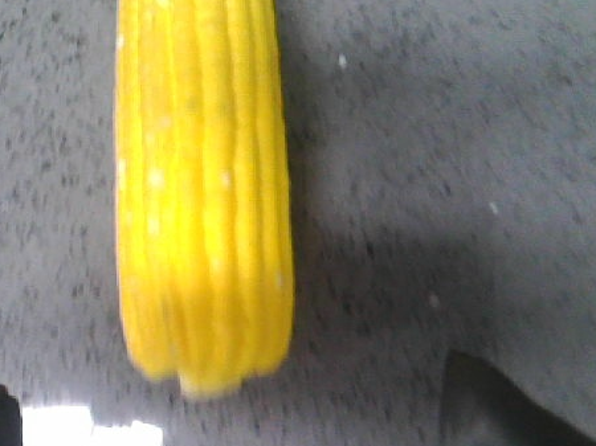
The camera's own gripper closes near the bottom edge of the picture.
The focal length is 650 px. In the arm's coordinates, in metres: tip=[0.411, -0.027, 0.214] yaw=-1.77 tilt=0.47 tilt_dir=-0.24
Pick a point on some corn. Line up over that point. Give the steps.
Corn: at (203, 184)
Spot straight below the gripper: (233, 390)
Gap right in the image ≈ -0.008 m
Gap up in the image ≈ 0.055 m
Image right, in the arm's axes = (cos(yaw), sin(yaw)) = (cos(-1.77), sin(-1.77)) = (-0.198, -0.980)
Image up, in the arm's axes = (-sin(yaw), cos(yaw)) = (0.980, -0.198)
Move = gap right × image right + gap up × image up = -0.008 × (-0.198, -0.980) + 0.055 × (0.980, -0.198) = (0.055, -0.003) m
New position = tip + move = (0.411, -0.027) + (0.055, -0.003) = (0.466, -0.030) m
Length of the move = √(0.055² + (-0.003)²) = 0.055 m
Lined up already (within 0.02 m)? 0.055 ≥ 0.02, so no
